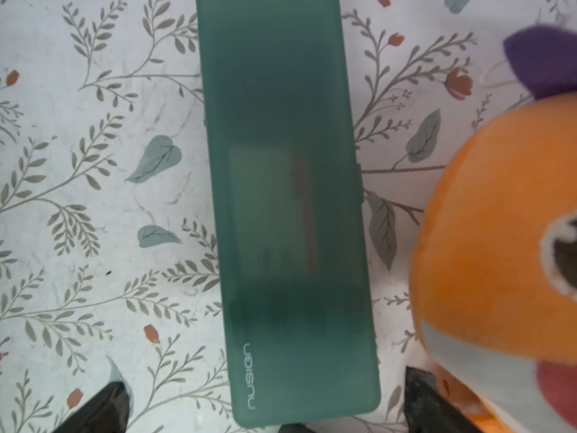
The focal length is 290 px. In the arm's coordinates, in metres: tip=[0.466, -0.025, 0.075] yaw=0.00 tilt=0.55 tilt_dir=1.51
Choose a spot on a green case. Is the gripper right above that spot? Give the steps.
Green case: at (303, 368)
Spot straight below the gripper: (265, 361)
Gap right in the picture ≈ 0.018 m
Gap up in the picture ≈ -0.003 m
Picture right, in the arm's axes = (cos(yaw), sin(yaw)) = (cos(0.00), sin(0.00)) = (1.000, 0.000)
Picture up, in the arm's axes = (-sin(yaw), cos(yaw)) = (0.000, 1.000)
Move = gap right × picture right + gap up × picture up = 0.018 × (1.000, 0.000) + (-0.003) × (0.000, 1.000) = (0.018, -0.003) m
Goal = tip + move = (0.466, -0.025) + (0.018, -0.003) = (0.484, -0.028) m
Distance to move = √(0.018² + (-0.003)²) = 0.018 m
Lined up (within 0.02 m)? 0.018 < 0.02, so yes
